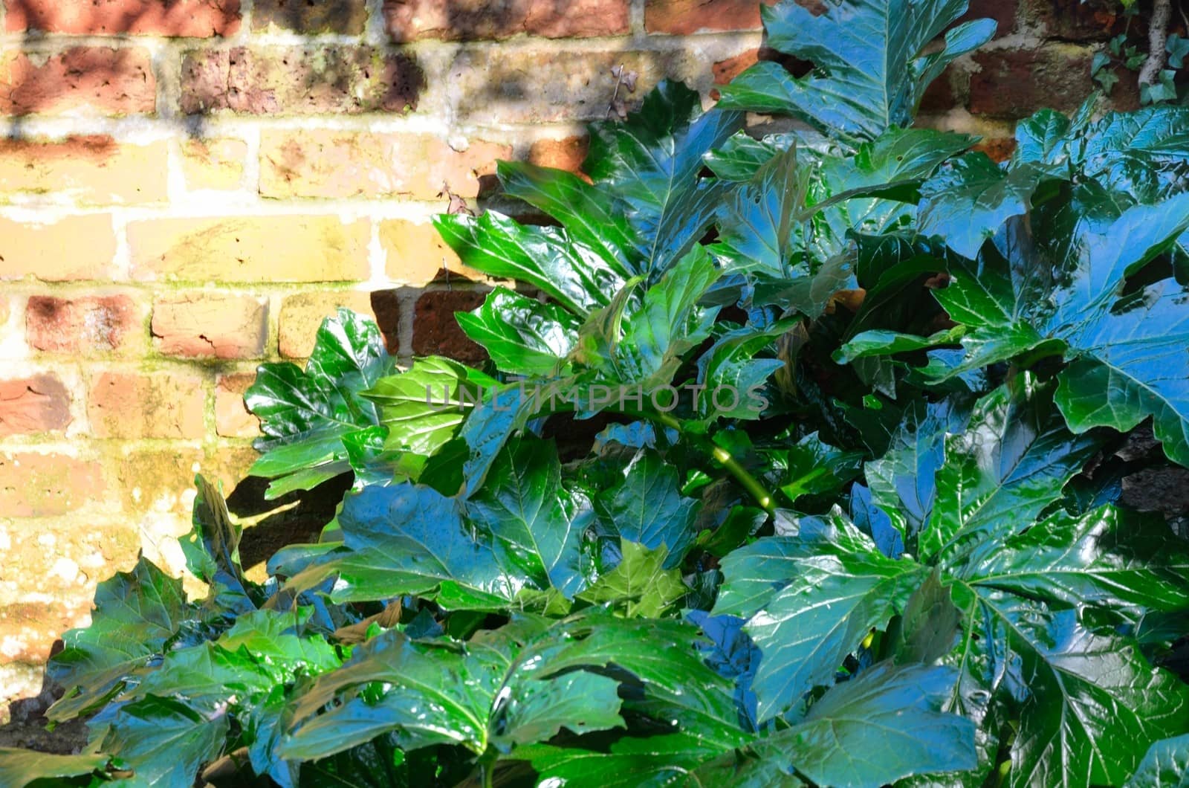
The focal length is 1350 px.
The true width of the glossy leaf at column 315, row 405 is 0.11 meters.
Checking the green stem at column 723, row 462 against the weathered brick at column 372, row 166, the one with less depth is the green stem.
Along its longest axis, the weathered brick at column 372, row 166 measures 0.23 meters.
